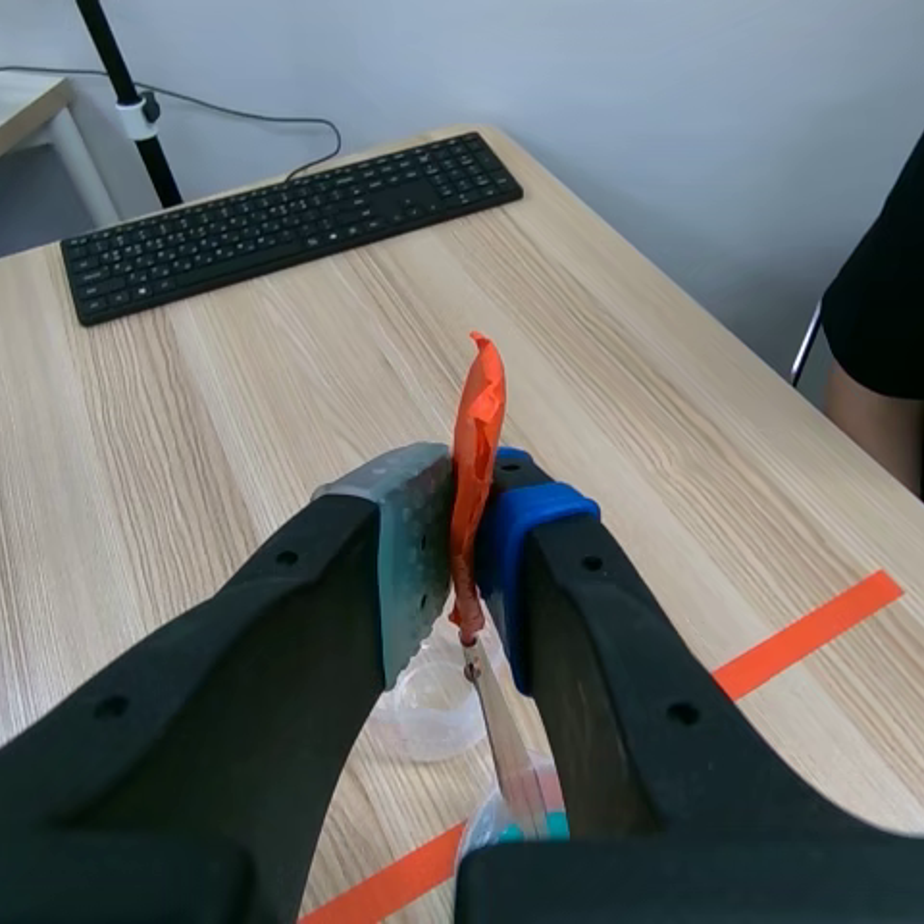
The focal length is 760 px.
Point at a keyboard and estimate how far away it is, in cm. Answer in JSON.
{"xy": [282, 222], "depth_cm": 70.5}
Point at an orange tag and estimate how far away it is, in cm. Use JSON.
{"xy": [478, 462], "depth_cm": 11.2}
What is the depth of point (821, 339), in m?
0.817
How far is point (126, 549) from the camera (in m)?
0.498
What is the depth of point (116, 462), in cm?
54.5
